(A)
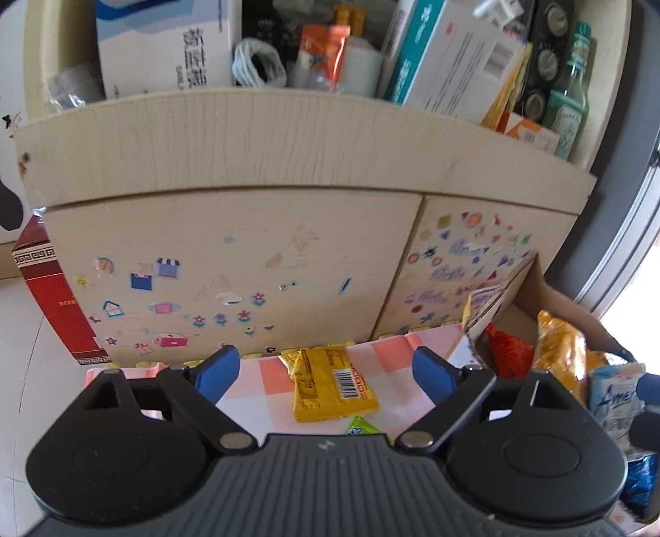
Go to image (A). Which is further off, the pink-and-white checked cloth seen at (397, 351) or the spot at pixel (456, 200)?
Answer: The pink-and-white checked cloth seen at (397, 351).
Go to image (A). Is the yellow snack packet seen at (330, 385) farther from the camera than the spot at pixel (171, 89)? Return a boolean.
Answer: True
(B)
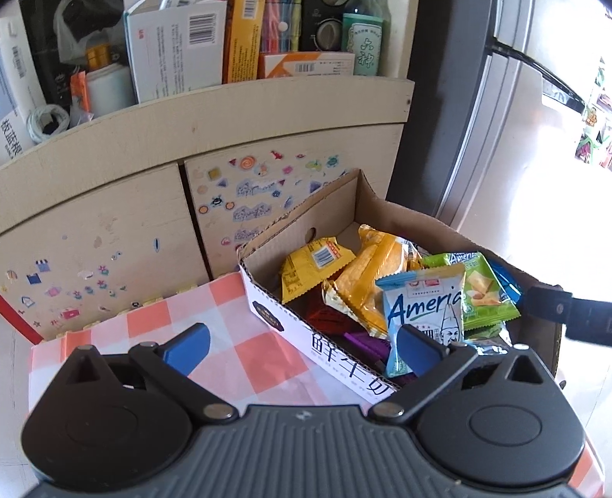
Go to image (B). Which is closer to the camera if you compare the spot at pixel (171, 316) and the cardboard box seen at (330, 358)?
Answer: The cardboard box seen at (330, 358).
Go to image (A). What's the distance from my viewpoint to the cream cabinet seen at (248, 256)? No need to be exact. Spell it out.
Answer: Twenty centimetres.
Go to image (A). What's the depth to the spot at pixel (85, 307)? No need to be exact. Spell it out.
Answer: Nineteen centimetres.
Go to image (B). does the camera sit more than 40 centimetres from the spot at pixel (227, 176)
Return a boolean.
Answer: False
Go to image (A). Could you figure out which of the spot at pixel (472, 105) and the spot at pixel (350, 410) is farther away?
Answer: The spot at pixel (350, 410).
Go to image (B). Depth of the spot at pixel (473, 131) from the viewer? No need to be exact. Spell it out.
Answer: Thirty-one centimetres.
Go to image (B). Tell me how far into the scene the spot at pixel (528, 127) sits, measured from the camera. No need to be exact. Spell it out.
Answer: Twenty-eight centimetres.
